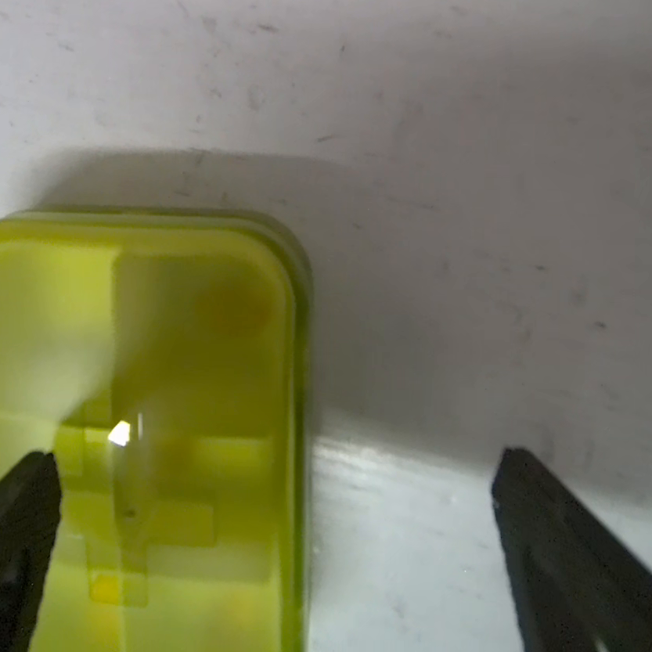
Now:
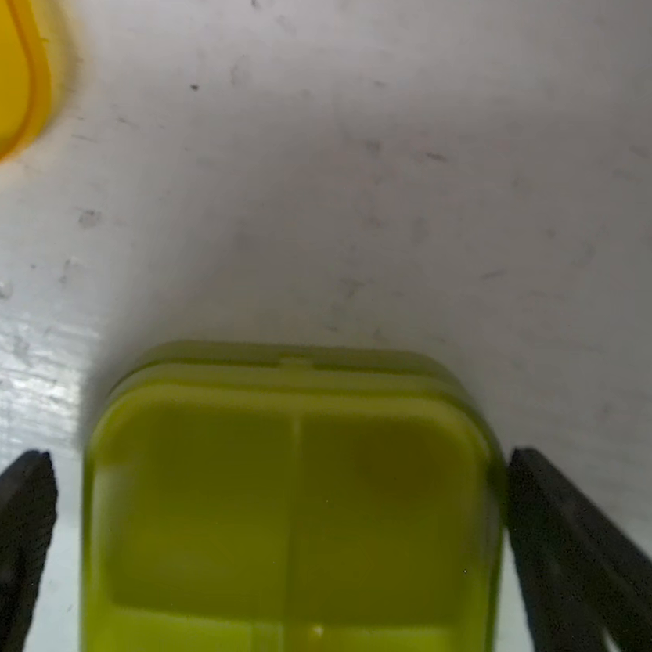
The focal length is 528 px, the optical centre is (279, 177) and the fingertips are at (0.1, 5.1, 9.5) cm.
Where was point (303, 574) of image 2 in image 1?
[141, 388]
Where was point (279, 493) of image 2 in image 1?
[111, 319]
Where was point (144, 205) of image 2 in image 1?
[18, 87]
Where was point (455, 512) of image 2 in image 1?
[270, 338]
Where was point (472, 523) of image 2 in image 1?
[285, 349]
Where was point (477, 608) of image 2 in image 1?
[287, 423]
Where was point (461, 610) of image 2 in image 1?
[275, 426]
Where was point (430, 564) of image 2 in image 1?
[250, 385]
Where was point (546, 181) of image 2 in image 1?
[372, 46]
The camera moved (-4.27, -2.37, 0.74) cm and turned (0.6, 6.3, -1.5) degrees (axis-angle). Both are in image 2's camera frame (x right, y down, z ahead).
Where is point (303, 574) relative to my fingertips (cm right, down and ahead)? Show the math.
Same point in image 1: (141, 388)
Lens distortion: small
Corrected for the turn = (141, 388) rotated by (-0.6, -6.3, 1.5) degrees = (70, 398)
Parallax in x = 70 − 303 = -233 px
Pixels from centre = 70 − 279 = -209 px
Depth = (focal length × move right − pixels from centre × move ahead) / parallax = (528 × (-4.27) − (-209) × 0.74) / (-233) = (-2254.56 − (-154.66)) / (-233) = -2099.9 / (-233) = 9.0 cm
Right of the camera ≈ 0.4 cm
Down from the camera ≈ 6.3 cm
Offset = (right, down, depth) − fingertips = (0.4, 6.3, 9.0) − (0.1, 5.1, 9.5) = (0.3, 1.2, -0.5) cm
Would the fingertips close on that exact spot? yes
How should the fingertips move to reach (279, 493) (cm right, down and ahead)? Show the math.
Same point in image 1: (111, 319)
Lens distortion: small
Corrected for the turn = (111, 319) rotated by (-0.6, -6.3, 1.5) degrees = (40, 326)
Parallax in x = 40 − 279 = -239 px
Pixels from centre = 40 − 279 = -239 px
Depth = (focal length × move right − pixels from centre × move ahead) / parallax = (528 × (-4.27) − (-239) × 0.74) / (-239) = (-2254.56 − (-176.86)) / (-239) = -2077.7 / (-239) = 8.7 cm
Right of the camera ≈ 0.0 cm
Down from the camera ≈ 4.8 cm
Offset = (right, down, depth) − fingertips = (0.0, 4.8, 8.7) − (0.1, 5.1, 9.5) = (-0.1, -0.3, -0.8) cm
Would the fingertips close on that exact spot? yes
